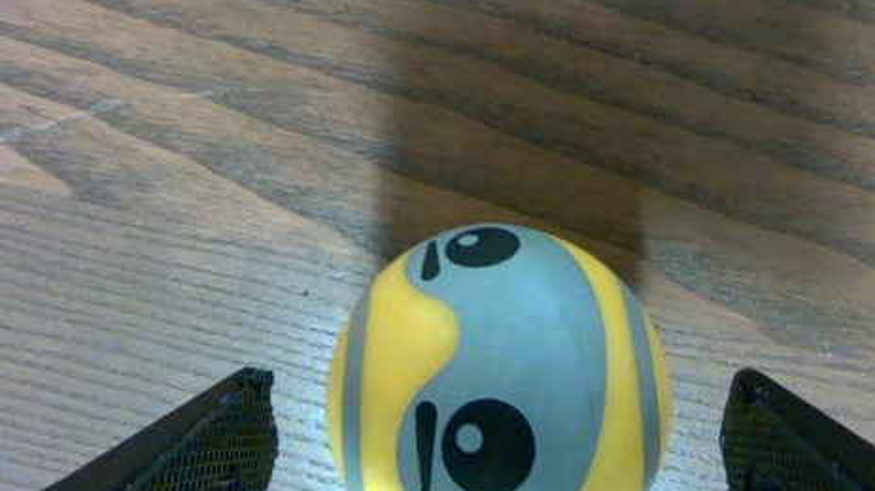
How far does the ball sit to either side of the jaws in inches? -> 0.1 inches to the right to line up with the ball.
State the up/down offset of the ball from the gripper's pointing line in the tool frame. In inches, please. -> It's 0.5 inches up.
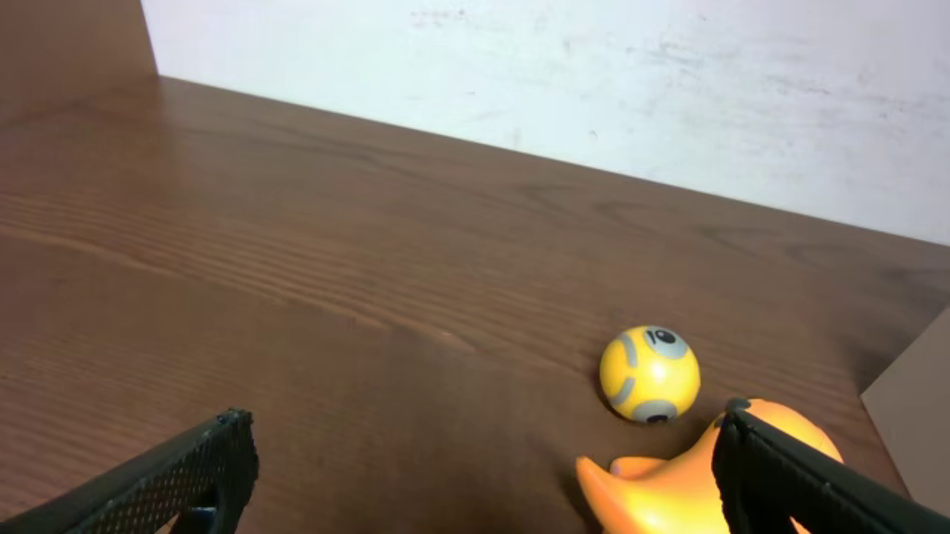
How far does the yellow ball sit to either side of the jaws in inches? -> 3.8 inches to the right to line up with the yellow ball.
State the up/down offset of the orange-yellow toy at [658, 496] from the gripper's pointing line in the tool frame. In inches, please. -> It's 4.1 inches down.
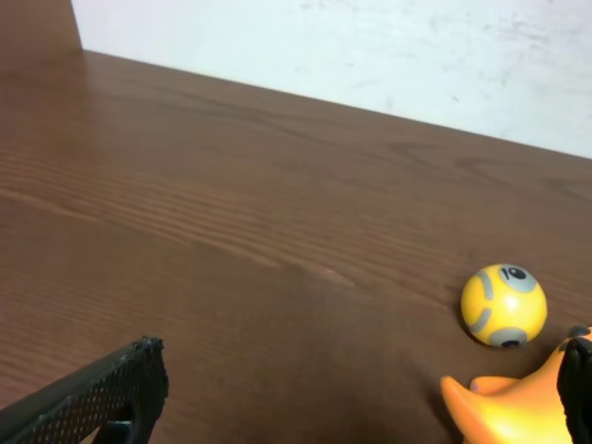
How far does the orange-yellow toy at [508, 411] sit to either side of the jaws in inches? -> 3.0 inches to the right to line up with the orange-yellow toy at [508, 411].
State the up/down offset of the orange-yellow toy at [508, 411] from the gripper's pointing line in the tool frame. In inches, please. -> It's 4.1 inches down.
